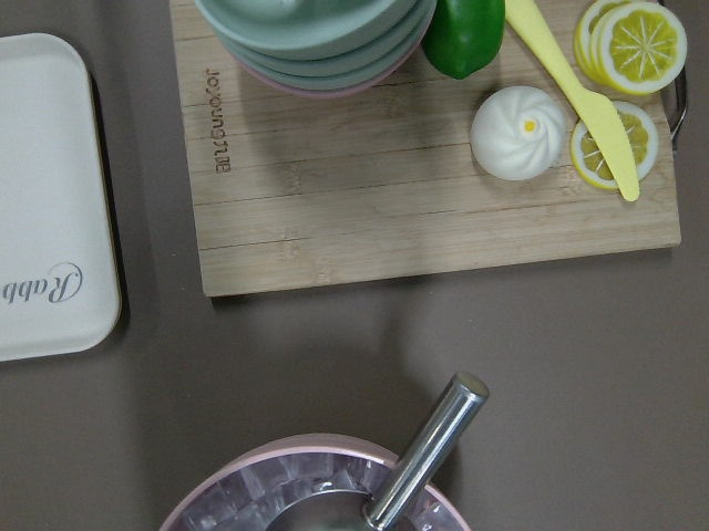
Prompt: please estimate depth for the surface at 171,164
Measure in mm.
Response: roughly 366 mm

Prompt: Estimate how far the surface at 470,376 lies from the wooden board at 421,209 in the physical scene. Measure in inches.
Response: roughly 5.4 in

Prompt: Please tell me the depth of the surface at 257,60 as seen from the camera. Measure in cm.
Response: roughly 25.8 cm

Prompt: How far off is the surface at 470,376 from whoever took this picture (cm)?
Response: roughly 25.1 cm

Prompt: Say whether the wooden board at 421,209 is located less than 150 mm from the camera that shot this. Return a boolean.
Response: false

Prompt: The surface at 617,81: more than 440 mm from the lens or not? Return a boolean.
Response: false

